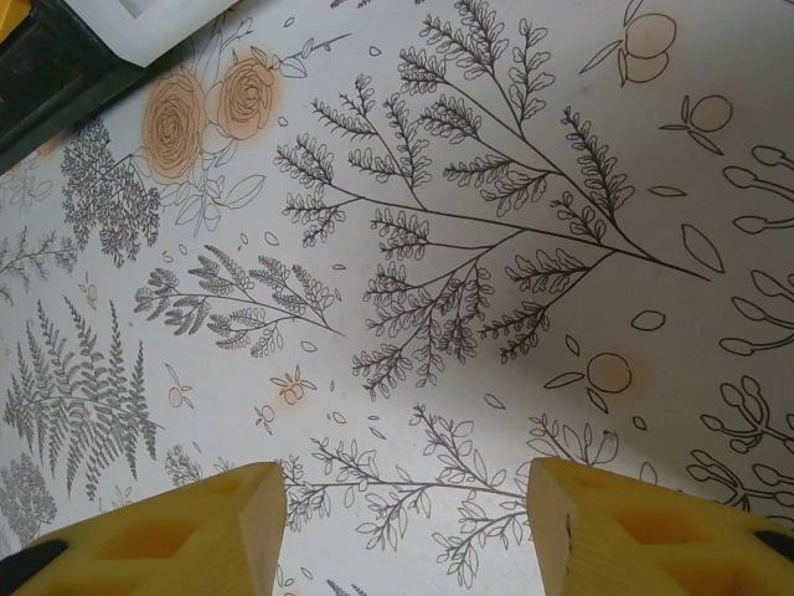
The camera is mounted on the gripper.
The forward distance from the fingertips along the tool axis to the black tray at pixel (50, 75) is 103 mm.
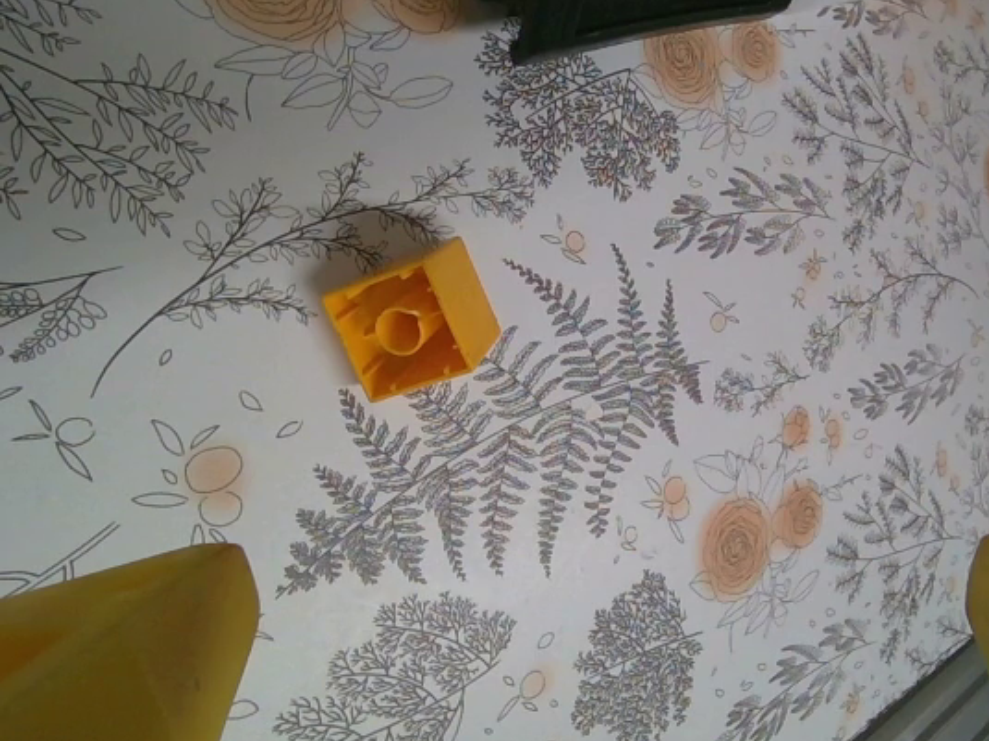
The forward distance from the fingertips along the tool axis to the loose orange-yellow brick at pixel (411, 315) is 100 mm.
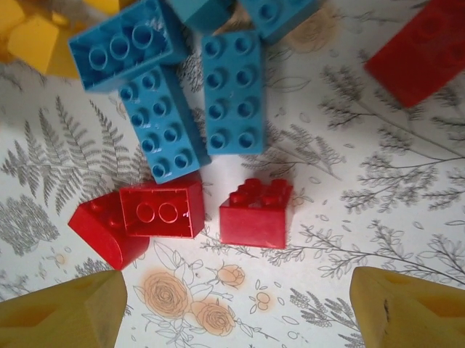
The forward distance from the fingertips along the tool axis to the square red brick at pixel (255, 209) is 41 mm.
